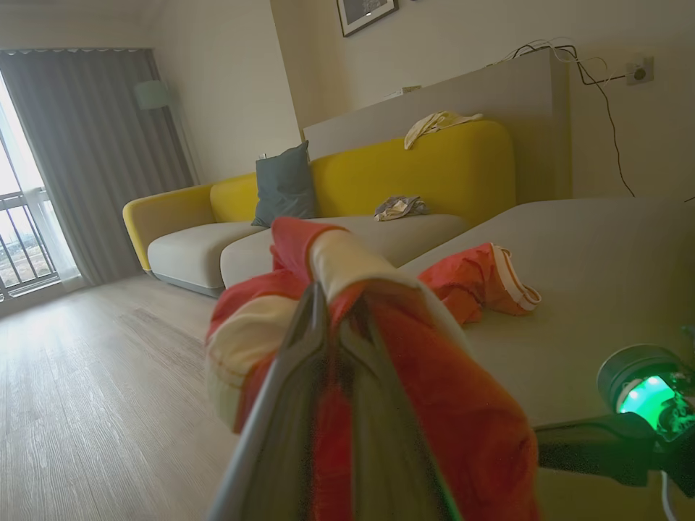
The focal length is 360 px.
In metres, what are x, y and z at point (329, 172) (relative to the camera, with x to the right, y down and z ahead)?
(-0.096, -0.447, 1.788)

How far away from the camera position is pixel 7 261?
2595 millimetres

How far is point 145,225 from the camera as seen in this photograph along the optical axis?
2517mm

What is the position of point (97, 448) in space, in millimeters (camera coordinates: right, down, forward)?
(-725, 546, 1007)

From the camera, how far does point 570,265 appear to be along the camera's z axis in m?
0.663

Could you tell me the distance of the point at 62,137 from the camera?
2686 mm

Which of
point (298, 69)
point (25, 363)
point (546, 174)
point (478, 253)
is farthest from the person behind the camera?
point (298, 69)

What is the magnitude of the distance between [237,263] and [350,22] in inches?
60.31

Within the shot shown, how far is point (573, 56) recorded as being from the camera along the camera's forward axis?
4.321 ft

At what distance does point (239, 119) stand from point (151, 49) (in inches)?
52.98

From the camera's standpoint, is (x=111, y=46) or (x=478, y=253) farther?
(x=111, y=46)

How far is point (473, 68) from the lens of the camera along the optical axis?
1661 millimetres

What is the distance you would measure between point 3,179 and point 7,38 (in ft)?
3.314

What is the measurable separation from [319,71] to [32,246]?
8.513ft

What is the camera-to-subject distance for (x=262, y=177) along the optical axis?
200.3 cm

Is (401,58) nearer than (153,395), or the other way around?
(153,395)

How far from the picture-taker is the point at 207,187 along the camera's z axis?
271.9 centimetres
